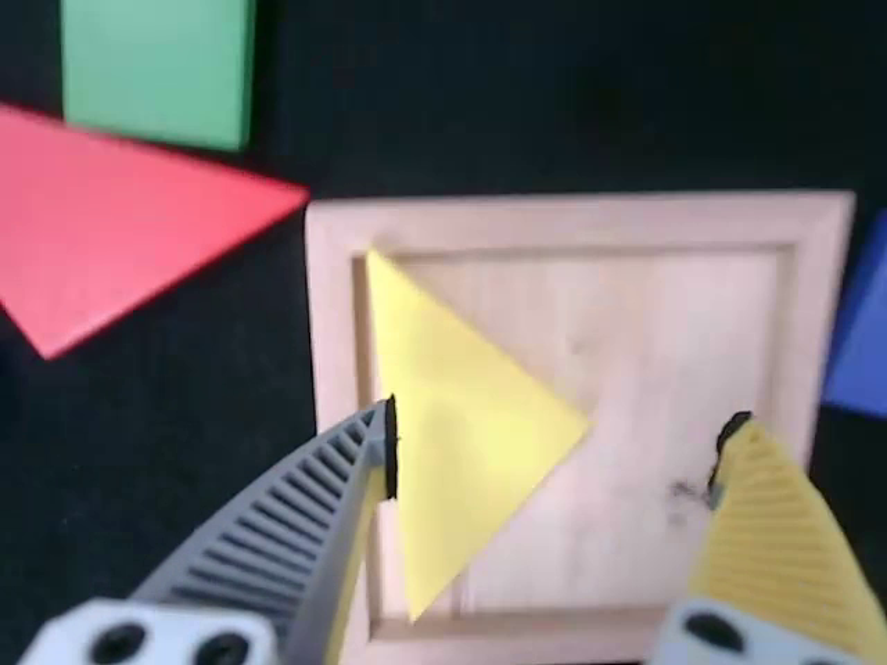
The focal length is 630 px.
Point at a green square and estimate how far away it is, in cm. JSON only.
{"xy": [160, 71], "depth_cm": 12.6}
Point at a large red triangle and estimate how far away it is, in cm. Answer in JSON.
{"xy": [126, 230], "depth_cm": 13.6}
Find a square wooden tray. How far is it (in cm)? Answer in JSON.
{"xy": [581, 222], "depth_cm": 13.8}
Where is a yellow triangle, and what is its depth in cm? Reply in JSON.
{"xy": [464, 423], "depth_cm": 14.7}
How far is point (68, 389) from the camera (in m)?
0.14
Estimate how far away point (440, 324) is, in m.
0.14
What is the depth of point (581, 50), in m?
0.13
